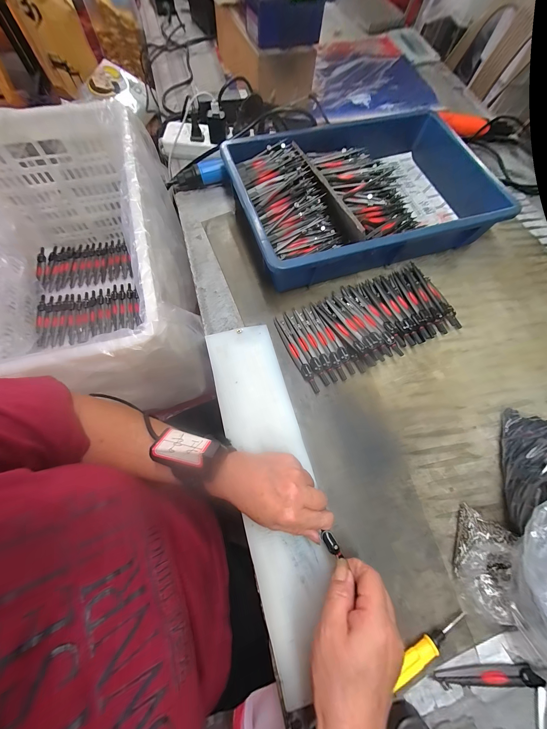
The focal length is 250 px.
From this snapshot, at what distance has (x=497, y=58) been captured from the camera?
80.8 centimetres

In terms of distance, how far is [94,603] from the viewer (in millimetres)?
161

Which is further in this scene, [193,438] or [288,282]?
[288,282]

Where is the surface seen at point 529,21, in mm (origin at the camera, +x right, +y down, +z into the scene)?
(763, -1025, 746)

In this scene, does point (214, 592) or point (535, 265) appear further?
point (535, 265)

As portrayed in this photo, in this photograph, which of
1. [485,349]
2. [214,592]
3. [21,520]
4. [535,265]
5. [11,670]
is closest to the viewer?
[11,670]

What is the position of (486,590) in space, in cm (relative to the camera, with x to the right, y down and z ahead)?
(23.5, 24.9, 27.5)

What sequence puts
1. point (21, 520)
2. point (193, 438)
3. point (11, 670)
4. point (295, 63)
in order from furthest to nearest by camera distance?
point (295, 63) → point (193, 438) → point (21, 520) → point (11, 670)

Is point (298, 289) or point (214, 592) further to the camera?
point (298, 289)

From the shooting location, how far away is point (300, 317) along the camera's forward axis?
39.1 cm

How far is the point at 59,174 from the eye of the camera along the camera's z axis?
489 millimetres

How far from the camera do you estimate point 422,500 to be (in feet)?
1.024

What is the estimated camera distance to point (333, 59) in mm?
697

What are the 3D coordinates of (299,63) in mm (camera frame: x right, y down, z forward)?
(53, -621, 515)

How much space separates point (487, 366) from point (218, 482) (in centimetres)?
42.5

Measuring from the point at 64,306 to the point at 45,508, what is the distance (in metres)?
0.549

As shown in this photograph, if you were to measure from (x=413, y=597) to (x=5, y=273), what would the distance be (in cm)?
83.3

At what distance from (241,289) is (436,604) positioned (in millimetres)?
470

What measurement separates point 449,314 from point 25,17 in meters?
1.193

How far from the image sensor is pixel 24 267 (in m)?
0.508

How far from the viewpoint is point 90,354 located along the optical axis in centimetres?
25.8

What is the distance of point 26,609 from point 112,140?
65.3cm

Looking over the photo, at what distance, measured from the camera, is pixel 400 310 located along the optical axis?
38.8 centimetres
